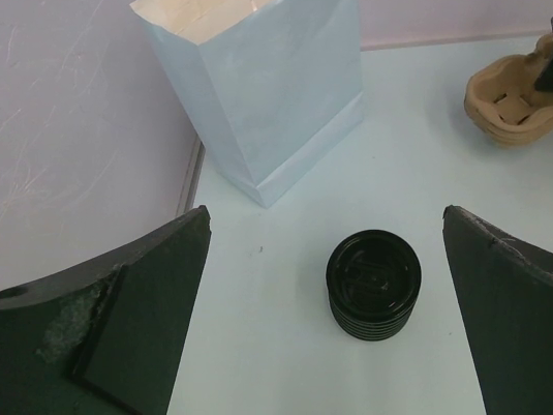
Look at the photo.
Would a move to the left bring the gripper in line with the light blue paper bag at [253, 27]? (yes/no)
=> Yes
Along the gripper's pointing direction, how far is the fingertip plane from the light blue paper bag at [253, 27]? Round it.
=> 10 in
